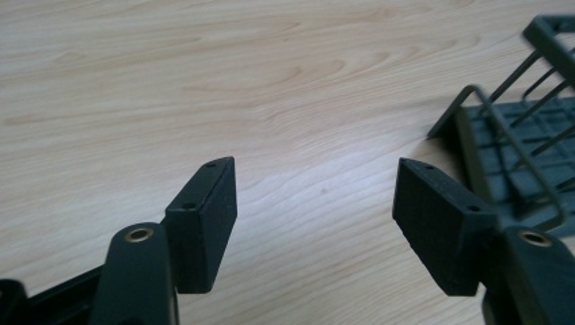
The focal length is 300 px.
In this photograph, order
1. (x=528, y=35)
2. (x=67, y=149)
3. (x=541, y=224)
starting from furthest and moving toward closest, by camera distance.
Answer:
(x=67, y=149) → (x=541, y=224) → (x=528, y=35)

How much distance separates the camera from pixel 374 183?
0.680ft

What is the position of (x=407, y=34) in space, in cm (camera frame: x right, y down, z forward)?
(12.4, -13.3, 30.2)

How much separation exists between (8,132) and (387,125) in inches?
10.58

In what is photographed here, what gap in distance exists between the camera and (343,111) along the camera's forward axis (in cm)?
23.8

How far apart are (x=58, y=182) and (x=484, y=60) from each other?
377 mm

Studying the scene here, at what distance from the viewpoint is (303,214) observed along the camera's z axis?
0.190 metres

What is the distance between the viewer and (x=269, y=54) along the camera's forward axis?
262 millimetres

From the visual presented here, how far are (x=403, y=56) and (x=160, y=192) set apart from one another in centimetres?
24.8

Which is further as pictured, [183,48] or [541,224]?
[183,48]

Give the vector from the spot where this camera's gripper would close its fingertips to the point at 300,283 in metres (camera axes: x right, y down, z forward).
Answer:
(-0.002, 0.062, 0.055)

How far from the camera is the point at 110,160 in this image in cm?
19.3

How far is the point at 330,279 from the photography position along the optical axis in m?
0.172

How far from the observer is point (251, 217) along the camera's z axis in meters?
0.185

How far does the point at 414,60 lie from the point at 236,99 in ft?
0.579

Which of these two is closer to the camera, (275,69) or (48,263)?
(48,263)

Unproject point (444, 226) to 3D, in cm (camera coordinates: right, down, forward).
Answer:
(3.9, 1.6, 7.3)

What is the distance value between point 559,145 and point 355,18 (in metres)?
0.210

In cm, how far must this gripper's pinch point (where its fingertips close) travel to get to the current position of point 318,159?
10.0

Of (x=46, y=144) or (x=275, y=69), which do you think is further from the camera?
(x=275, y=69)

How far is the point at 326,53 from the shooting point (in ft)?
0.893

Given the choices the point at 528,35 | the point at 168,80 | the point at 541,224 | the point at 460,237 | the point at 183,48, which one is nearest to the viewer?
the point at 460,237

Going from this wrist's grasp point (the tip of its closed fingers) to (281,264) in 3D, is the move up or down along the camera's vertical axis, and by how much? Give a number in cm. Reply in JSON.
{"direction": "down", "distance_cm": 5.2}

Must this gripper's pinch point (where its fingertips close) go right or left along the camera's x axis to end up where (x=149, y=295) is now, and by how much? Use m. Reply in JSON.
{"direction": "left", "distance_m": 0.033}

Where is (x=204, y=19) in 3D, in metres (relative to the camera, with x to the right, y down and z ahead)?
(-0.079, -0.136, 0.277)

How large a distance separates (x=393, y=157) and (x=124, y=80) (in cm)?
21.6

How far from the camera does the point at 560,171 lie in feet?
0.629
